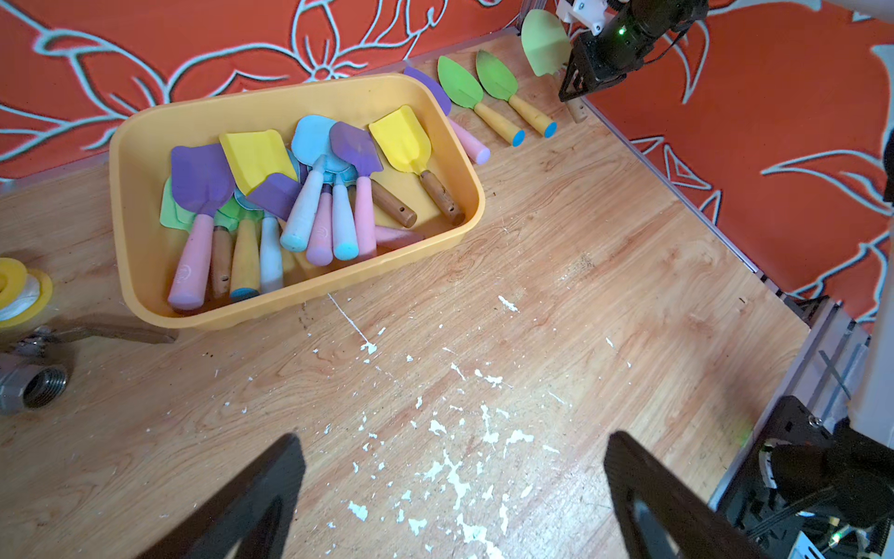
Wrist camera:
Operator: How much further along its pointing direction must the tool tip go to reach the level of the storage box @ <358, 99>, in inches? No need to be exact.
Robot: 16 inches more.
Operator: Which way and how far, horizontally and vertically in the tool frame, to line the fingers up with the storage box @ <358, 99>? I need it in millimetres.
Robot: It's 124 millimetres left and 89 millimetres up.
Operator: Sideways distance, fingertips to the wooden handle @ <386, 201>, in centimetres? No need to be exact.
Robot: It's 8 centimetres left.
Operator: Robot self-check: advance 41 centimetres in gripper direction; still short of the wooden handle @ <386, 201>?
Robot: No.
